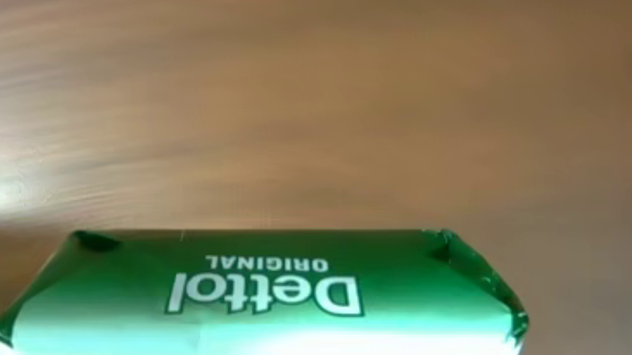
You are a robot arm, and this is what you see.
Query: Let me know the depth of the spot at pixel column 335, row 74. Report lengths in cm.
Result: 29.3 cm.
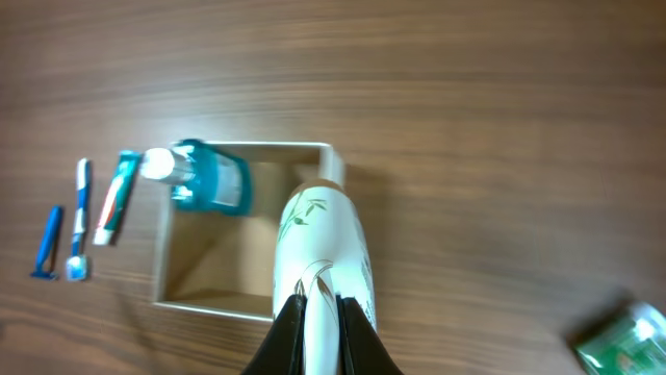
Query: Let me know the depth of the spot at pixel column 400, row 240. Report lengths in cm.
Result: 42.3 cm.
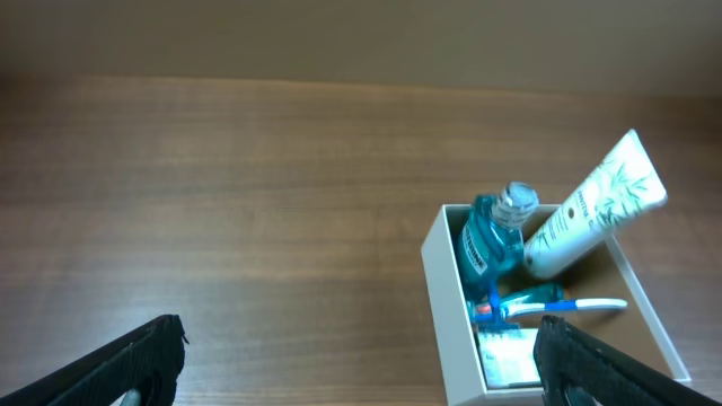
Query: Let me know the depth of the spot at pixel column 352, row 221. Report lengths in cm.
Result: 49.1 cm.
